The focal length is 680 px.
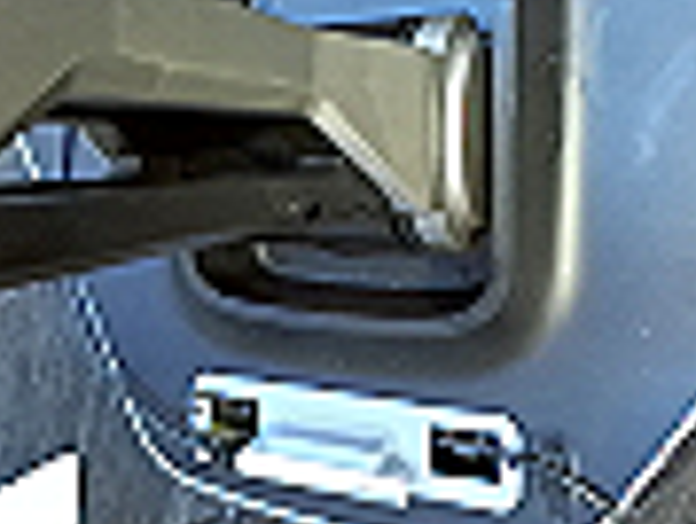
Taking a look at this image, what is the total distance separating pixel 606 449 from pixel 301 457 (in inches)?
6.75

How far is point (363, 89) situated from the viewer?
10.48 inches

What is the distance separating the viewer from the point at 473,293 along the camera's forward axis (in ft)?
1.31

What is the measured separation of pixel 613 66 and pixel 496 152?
7.7cm

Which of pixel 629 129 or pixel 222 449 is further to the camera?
pixel 222 449

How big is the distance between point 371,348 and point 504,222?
114mm

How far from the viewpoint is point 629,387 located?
363 millimetres

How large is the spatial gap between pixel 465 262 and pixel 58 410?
750 mm

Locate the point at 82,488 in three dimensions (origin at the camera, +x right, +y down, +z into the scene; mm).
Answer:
(-371, 316, 967)

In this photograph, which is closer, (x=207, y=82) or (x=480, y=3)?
(x=207, y=82)

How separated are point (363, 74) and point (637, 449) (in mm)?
245

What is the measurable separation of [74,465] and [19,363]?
7.62 inches

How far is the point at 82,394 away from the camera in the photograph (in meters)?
0.94

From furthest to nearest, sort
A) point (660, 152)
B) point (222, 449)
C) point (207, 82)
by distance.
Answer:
point (222, 449), point (660, 152), point (207, 82)

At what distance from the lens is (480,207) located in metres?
0.35

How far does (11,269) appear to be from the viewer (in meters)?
0.15

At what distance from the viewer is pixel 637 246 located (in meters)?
0.36

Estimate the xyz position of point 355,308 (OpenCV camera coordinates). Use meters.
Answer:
(0.005, 0.028, 0.418)

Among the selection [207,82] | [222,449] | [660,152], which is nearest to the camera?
[207,82]

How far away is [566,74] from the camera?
36.6 cm

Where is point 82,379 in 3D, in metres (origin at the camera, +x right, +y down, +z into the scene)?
(-0.362, 0.159, 0.937)

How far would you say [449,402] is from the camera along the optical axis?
15.79 inches

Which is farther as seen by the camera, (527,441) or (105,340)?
(105,340)
